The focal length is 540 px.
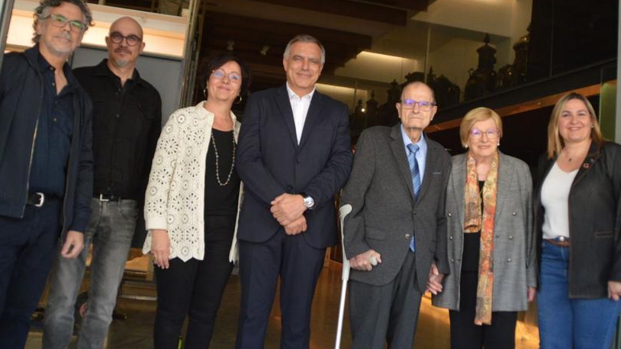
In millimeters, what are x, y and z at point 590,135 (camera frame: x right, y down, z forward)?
(1375, -193, 2641)

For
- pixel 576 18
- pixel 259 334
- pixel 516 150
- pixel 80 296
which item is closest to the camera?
pixel 259 334

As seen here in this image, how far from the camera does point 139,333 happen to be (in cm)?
407

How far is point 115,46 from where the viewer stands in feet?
9.54

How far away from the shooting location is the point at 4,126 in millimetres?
2120

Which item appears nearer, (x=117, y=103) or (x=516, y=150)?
(x=117, y=103)

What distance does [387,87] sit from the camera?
39.6 feet

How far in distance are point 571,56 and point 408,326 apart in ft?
18.3

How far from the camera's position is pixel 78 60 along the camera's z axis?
379 centimetres

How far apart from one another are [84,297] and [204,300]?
5.55 feet

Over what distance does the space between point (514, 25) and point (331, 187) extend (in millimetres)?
7577

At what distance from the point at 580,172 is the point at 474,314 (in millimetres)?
843

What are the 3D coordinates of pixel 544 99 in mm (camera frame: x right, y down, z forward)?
(3113, -1000, 7185)

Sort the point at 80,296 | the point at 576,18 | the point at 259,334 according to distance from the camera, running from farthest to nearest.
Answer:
1. the point at 576,18
2. the point at 80,296
3. the point at 259,334

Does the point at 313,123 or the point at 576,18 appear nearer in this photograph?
the point at 313,123

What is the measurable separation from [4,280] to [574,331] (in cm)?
249

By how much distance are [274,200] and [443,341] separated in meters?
2.91

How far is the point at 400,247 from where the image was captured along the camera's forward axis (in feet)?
8.17

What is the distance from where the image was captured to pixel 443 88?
9931mm

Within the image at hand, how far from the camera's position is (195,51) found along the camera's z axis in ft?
23.2

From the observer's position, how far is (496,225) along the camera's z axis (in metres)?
2.63

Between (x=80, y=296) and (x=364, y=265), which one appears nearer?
(x=364, y=265)

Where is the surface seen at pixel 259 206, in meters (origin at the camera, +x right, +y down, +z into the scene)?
(-0.24, 0.15, 2.52)
